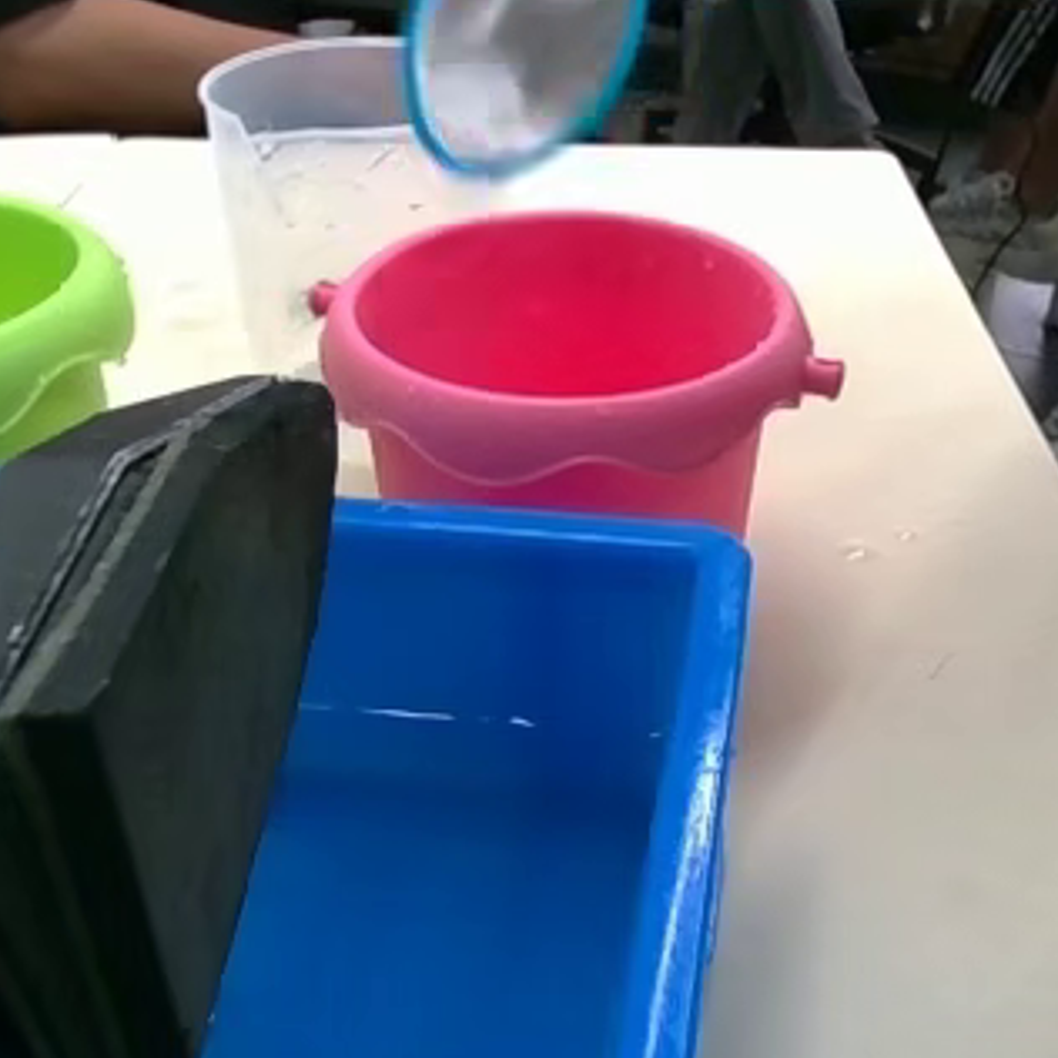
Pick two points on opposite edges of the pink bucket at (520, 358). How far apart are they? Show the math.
Real span ≈ 11.8 cm
Endpoints: (322, 339), (838, 391)
Apparent span = √((838 - 322)² + (391 - 339)²) = 519 px
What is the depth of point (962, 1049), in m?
0.246
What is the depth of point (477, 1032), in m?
0.231
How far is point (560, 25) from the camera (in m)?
0.365
